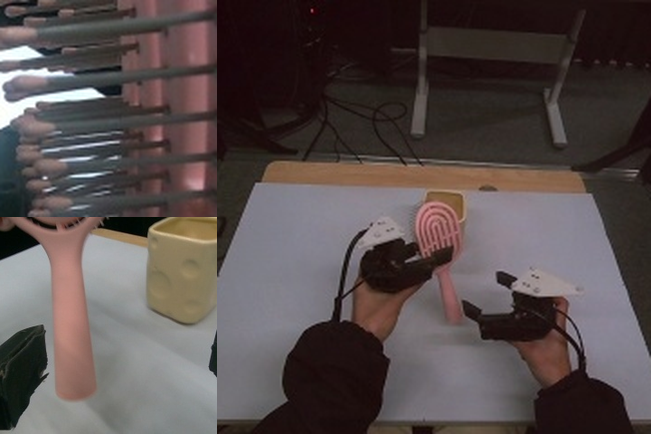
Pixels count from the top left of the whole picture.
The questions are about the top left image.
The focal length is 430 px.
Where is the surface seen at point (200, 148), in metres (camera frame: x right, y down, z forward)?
(0.013, 0.006, 0.063)

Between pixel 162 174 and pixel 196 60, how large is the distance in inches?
0.77

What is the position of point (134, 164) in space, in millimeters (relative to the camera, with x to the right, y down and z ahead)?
(4, 9, 67)

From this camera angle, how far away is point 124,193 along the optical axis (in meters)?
0.074

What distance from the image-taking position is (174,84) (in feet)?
0.209

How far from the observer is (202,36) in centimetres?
5.7

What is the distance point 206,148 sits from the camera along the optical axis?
62 millimetres

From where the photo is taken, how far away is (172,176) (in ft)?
0.218

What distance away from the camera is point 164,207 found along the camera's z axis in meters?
0.067

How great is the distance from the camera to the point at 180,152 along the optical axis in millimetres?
65

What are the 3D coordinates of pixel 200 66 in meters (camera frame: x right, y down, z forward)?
(0.011, -0.005, 0.058)

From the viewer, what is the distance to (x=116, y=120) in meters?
0.068

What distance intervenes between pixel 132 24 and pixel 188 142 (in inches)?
0.74

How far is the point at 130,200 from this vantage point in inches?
2.66
